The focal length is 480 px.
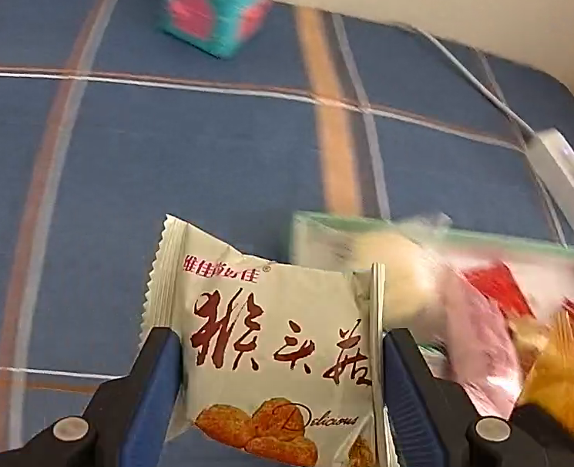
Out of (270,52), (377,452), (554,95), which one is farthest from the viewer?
(554,95)

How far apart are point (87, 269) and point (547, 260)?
0.358 meters

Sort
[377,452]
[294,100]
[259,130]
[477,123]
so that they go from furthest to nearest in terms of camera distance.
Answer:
[477,123] → [294,100] → [259,130] → [377,452]

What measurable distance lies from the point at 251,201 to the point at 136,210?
77 millimetres

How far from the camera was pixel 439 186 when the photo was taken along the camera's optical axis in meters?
0.382

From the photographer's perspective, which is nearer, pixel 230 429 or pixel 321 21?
pixel 230 429

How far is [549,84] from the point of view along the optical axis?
0.588 m

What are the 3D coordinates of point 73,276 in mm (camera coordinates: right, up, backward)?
(-123, -26, -255)

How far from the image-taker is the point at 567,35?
0.535 m

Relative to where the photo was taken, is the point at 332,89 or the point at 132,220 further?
the point at 332,89

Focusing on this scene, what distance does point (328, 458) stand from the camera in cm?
10.6

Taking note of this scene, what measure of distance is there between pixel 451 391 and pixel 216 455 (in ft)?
0.590

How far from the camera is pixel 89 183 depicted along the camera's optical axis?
28.7 cm

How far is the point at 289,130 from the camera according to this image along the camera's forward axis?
361 mm

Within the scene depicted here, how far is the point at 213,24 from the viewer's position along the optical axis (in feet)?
1.187

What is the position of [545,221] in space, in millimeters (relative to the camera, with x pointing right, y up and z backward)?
(252, 10, -412)

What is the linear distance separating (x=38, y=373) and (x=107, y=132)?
0.172 metres

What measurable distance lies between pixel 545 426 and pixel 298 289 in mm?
111

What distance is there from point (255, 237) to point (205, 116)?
10.6 cm

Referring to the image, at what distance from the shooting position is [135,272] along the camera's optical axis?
26.8cm

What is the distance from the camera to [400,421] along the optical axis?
94 mm

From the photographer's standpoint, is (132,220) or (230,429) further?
(132,220)

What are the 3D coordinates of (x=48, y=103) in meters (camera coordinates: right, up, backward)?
(-0.175, 0.094, -0.309)
